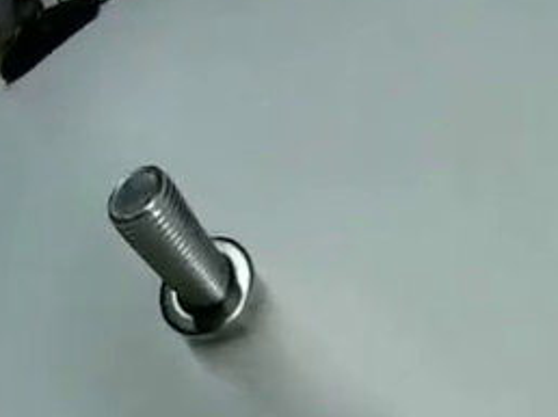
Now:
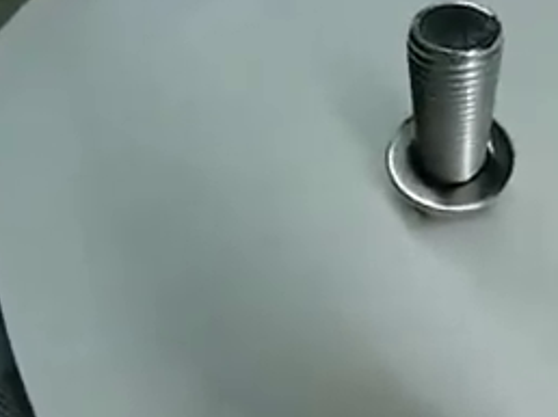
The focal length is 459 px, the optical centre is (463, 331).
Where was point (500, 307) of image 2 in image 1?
[263, 413]
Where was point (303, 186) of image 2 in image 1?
[121, 320]
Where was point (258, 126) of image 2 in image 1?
[93, 268]
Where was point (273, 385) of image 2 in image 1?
out of view
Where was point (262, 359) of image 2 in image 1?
out of view
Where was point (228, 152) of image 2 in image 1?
[73, 293]
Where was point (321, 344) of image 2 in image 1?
out of view
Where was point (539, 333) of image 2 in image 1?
out of view
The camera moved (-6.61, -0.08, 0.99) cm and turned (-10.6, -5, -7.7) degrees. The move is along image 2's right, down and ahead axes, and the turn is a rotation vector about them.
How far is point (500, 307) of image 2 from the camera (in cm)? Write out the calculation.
In image 1: (263, 413)
Lens distortion: too large to triangulate
Depth ≈ 13.7 cm
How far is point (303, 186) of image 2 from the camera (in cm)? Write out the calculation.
In image 1: (121, 320)
Lens distortion: too large to triangulate
Depth ≈ 14.1 cm
